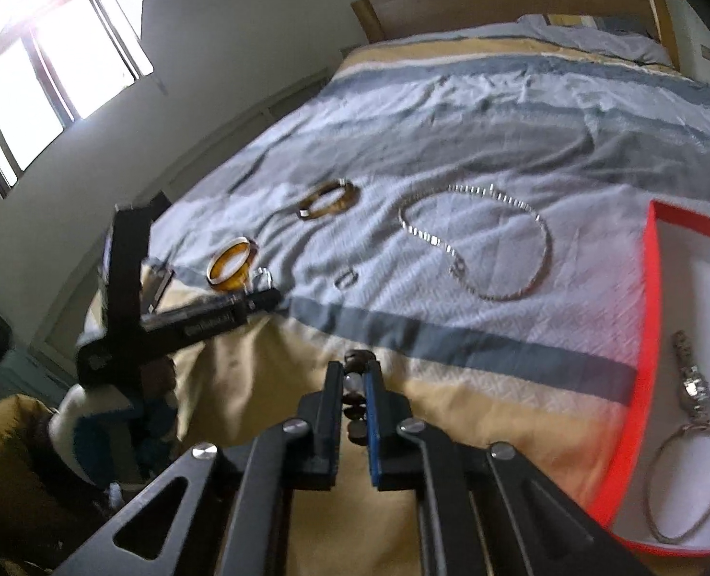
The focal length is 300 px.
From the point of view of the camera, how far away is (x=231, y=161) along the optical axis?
76.6 cm

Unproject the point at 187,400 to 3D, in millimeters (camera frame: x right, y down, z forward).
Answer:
(-146, 97, 213)

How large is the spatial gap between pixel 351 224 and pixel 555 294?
19.1 cm

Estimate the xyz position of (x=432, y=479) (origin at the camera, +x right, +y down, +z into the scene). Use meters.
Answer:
(0.017, 0.042, 0.054)

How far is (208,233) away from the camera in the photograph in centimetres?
42.1

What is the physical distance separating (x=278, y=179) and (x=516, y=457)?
1.581 feet

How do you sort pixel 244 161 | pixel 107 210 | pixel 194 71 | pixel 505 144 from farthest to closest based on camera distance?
1. pixel 194 71
2. pixel 107 210
3. pixel 244 161
4. pixel 505 144

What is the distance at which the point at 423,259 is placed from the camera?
8.40 inches

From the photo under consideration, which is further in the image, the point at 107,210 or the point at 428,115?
the point at 107,210

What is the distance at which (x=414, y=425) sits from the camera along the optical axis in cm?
7.7

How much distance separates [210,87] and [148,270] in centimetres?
127.5

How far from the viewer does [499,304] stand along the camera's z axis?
165 millimetres

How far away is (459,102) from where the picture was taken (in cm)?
42.6

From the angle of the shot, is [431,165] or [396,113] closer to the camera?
[431,165]

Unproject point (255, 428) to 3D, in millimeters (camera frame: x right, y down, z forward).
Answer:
(-63, 90, 165)

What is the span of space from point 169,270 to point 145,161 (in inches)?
41.19

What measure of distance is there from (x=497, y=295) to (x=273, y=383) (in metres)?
0.159

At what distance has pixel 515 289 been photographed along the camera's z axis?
0.549 ft

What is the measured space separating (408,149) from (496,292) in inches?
10.23

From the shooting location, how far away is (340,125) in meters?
0.563

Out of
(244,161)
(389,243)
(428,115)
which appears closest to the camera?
(389,243)

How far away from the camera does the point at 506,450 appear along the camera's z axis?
0.199 feet

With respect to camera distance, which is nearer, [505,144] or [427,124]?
[505,144]
